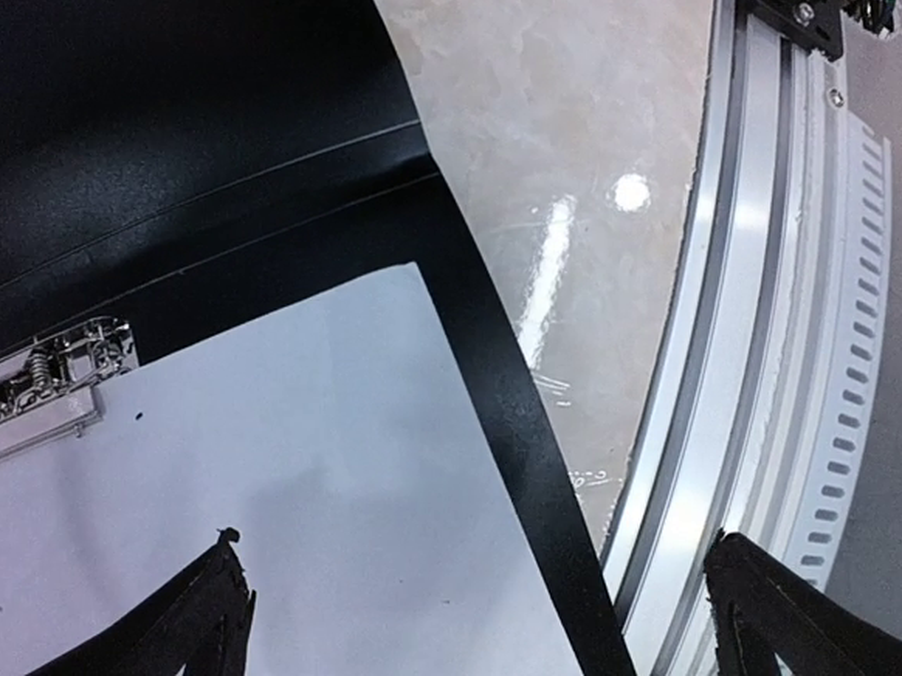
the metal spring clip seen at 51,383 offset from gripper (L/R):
left: 134 millimetres
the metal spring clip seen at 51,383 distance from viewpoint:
138 millimetres
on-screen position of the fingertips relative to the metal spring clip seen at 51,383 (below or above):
below
